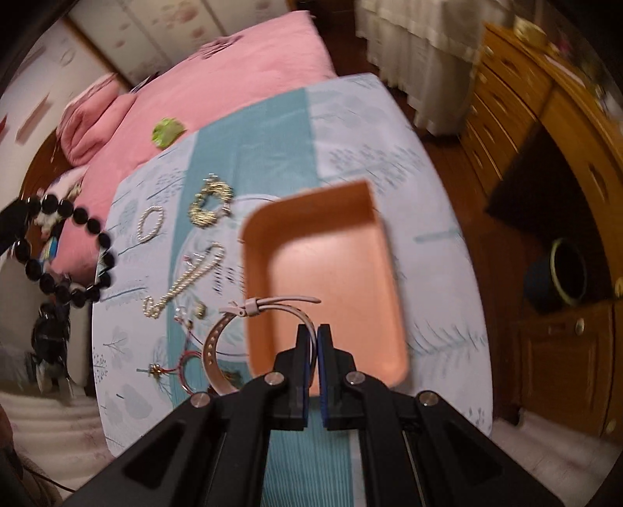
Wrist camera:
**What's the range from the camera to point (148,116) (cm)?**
85.9 cm

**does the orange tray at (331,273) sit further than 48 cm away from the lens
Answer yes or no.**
no

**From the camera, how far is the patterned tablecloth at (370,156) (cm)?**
26.8 cm

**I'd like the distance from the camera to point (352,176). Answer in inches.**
10.5 in

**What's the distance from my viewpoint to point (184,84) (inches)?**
33.8 in

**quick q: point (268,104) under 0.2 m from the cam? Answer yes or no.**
no

